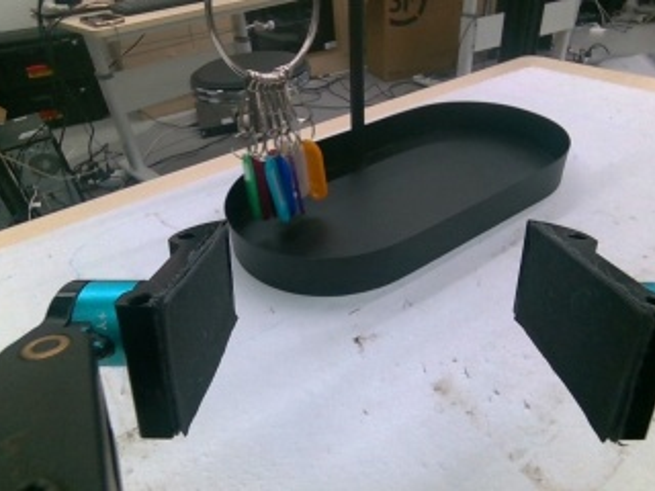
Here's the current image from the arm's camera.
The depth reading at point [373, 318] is 25.4 centimeters.
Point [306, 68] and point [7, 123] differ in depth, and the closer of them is point [306, 68].
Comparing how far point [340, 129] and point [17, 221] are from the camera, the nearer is point [340, 129].
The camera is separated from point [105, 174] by 179.9 centimeters.
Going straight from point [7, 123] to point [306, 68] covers 110.7 centimeters.
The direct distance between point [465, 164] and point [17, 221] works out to 135.4 centimeters.
